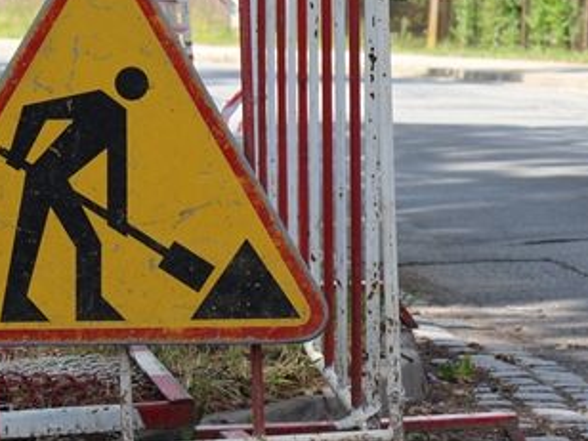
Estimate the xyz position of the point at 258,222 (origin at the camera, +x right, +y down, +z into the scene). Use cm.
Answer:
(-9, 0, 941)

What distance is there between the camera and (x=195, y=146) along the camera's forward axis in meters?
9.34

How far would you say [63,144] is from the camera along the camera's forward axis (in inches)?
365

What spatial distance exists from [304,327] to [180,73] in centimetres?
72

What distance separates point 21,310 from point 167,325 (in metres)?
0.36

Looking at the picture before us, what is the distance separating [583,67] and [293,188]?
5588 cm

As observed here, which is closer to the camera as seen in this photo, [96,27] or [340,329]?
[96,27]

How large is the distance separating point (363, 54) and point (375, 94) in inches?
16.1

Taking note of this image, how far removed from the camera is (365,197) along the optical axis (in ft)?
34.7

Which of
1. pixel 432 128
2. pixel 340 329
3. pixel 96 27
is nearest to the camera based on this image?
pixel 96 27

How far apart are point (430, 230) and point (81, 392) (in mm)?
11357

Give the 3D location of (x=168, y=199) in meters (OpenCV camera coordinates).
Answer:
(-0.31, -0.05, 9.33)

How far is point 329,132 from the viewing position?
1082cm

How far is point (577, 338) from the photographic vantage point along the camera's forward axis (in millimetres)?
15568

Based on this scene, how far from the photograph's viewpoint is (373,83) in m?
10.2

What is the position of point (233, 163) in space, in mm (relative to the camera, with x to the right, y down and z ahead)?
(-150, -143, 9376)

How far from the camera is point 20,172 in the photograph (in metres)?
9.27

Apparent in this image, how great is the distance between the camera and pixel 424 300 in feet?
56.9

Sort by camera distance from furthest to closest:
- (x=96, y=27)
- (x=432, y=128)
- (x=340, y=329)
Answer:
(x=432, y=128)
(x=340, y=329)
(x=96, y=27)

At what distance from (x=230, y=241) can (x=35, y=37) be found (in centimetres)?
70

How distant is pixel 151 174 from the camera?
9306mm

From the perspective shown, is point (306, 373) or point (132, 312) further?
point (306, 373)
